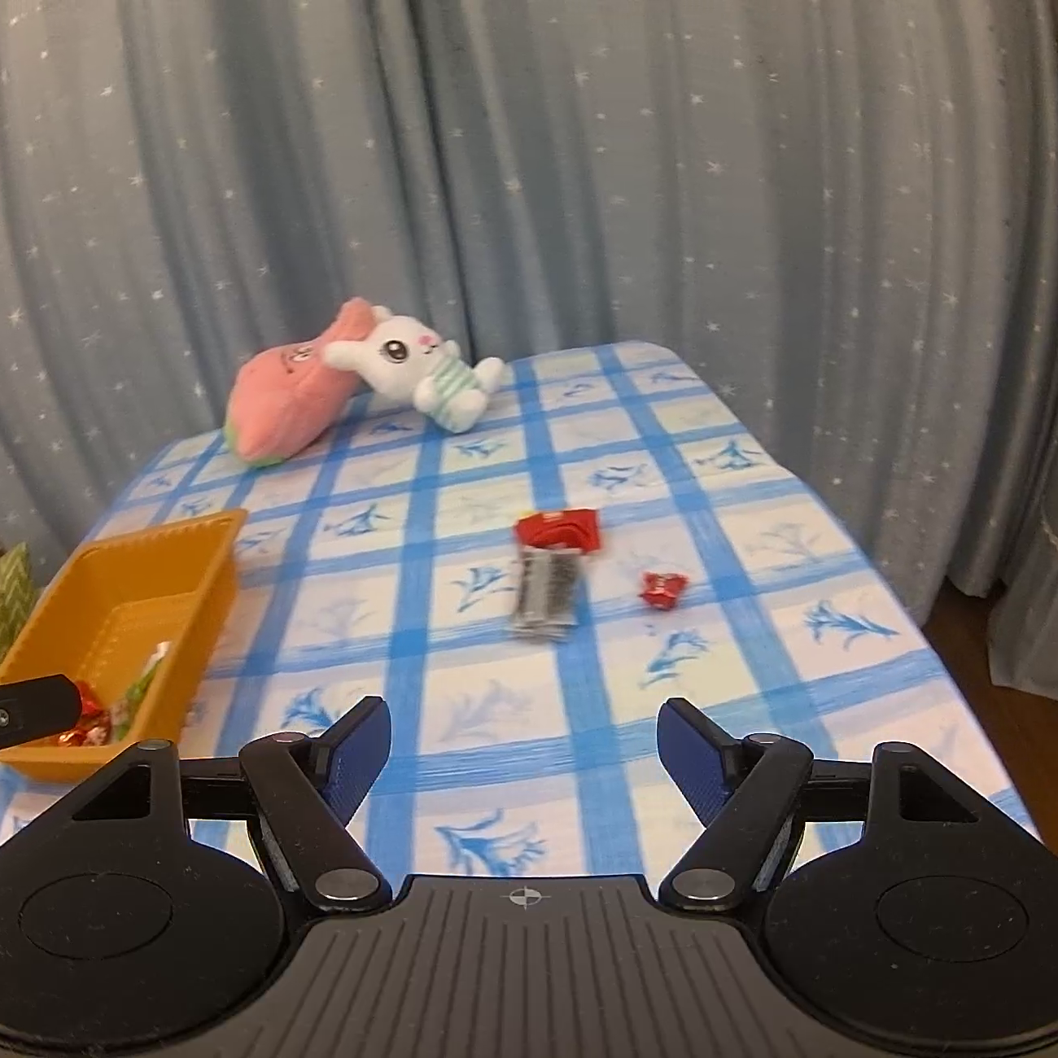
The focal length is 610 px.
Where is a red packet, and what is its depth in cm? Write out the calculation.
Pixel: (558, 527)
Endpoints: (513, 531), (600, 531)
Size in the image = 600 − 513 = 87 px
Physical size ≈ 6.8 cm
Distance = focal length × physical size ÷ size in the image = 610 × 6.8 ÷ 87 = 47.7 cm
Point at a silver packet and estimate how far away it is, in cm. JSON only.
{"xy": [545, 589], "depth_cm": 41.0}
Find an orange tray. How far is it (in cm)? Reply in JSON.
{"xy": [118, 570], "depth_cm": 49.6}
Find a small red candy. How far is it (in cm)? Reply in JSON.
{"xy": [662, 589], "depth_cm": 39.3}
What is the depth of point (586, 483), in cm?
53.9
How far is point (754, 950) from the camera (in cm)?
4.7
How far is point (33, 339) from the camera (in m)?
0.73
